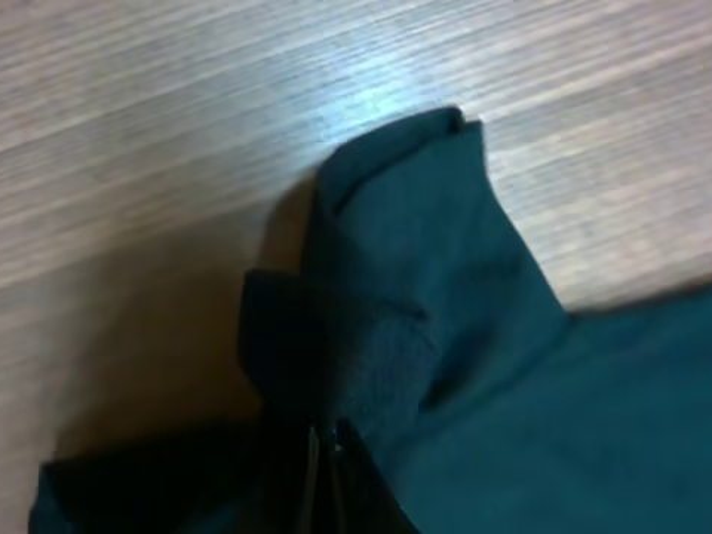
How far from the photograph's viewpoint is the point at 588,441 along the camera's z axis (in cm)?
18.8

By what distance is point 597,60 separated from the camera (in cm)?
17.4

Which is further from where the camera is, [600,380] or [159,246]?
[600,380]

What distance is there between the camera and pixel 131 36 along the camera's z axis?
15.0 cm

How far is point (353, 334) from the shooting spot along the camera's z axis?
166mm

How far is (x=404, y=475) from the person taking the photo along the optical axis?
179 millimetres

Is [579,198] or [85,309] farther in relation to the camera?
[579,198]

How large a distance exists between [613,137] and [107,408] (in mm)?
205

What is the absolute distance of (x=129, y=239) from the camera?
158 mm

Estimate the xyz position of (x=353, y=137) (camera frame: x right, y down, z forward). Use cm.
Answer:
(-0.1, -4.4, 16.5)

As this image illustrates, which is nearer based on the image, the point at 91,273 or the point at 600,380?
the point at 91,273

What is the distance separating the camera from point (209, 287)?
0.538ft

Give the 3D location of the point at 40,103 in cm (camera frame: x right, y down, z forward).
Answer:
(-10.2, -5.3, 14.9)

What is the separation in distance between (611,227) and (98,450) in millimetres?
203

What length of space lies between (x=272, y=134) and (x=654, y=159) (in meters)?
0.139

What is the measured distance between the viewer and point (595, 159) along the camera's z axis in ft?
0.586

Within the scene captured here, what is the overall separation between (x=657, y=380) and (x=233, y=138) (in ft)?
0.587

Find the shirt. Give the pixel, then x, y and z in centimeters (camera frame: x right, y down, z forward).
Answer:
(405, 282), at (1.7, 0.5, 16.8)
